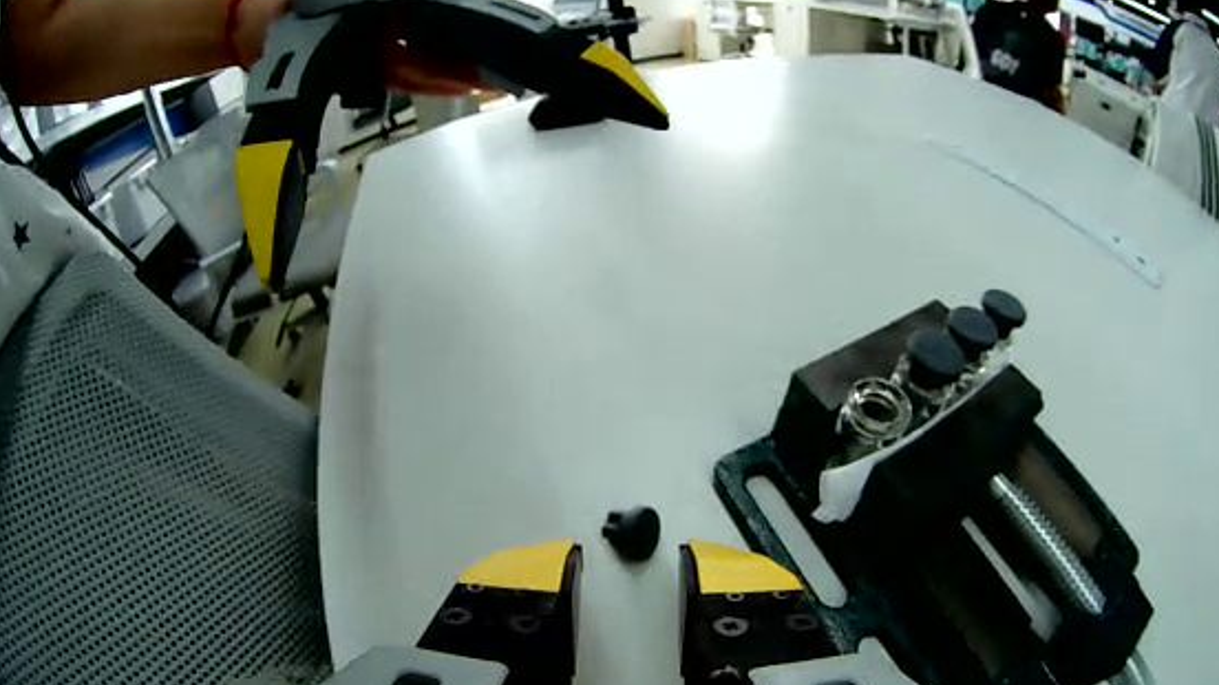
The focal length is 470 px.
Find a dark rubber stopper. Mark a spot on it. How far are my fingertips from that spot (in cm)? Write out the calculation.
Where the fingertips would meet: pixel (632, 541), depth ≈ 12.5 cm
Dark rubber stopper: pixel (632, 531), depth ≈ 14.1 cm
Ahead = object depth − fingertip depth = 14.1 − 12.5 = 1.6 cm
Right of the fingertips ≈ 0.0 cm
Down from the fingertips ≈ 0.4 cm
Total distance = √(ahead² + right² + down²) = √(1.6² + 0.0² + 0.4²) = 1.6 cm
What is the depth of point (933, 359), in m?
0.112
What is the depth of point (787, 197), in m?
0.321
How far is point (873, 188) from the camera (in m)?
0.323
